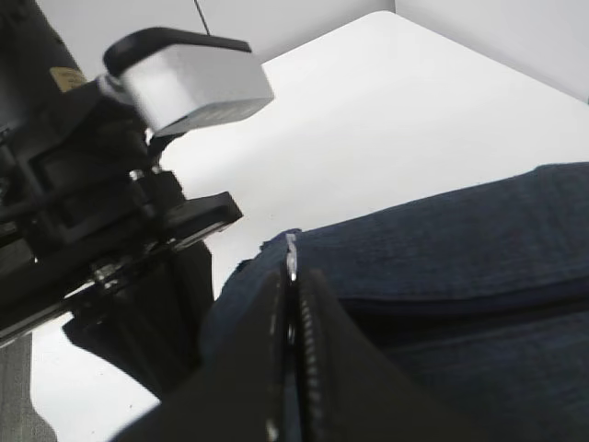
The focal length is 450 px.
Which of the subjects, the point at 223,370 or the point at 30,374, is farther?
the point at 30,374

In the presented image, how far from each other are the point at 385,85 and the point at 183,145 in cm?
30.3

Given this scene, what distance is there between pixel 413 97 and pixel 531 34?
147mm

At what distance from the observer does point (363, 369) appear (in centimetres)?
7.4

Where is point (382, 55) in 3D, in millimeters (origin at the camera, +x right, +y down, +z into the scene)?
(131, -227, 694)

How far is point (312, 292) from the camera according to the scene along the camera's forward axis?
3.96 inches

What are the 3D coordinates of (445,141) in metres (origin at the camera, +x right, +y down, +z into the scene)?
(0.171, -0.072, 0.519)

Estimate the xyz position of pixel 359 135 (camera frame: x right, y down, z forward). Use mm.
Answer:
(79, -86, 567)

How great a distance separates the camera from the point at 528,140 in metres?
0.487

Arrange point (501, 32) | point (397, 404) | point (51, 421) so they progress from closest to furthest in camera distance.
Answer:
point (397, 404) → point (51, 421) → point (501, 32)

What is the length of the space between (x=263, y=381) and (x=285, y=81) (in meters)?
0.686

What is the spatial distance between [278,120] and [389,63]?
0.188 meters

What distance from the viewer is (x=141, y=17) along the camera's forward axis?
707mm

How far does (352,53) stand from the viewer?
725mm

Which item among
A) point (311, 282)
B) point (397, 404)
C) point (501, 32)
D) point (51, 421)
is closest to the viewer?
point (397, 404)

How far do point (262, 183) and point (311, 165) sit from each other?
0.209 feet

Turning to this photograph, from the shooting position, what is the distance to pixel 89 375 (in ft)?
1.317

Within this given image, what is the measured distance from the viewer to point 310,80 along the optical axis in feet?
2.296

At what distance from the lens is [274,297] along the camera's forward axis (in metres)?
0.098

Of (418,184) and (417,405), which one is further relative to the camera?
(418,184)

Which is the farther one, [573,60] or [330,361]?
[573,60]

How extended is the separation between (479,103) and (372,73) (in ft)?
0.571

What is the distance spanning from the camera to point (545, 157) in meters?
0.464
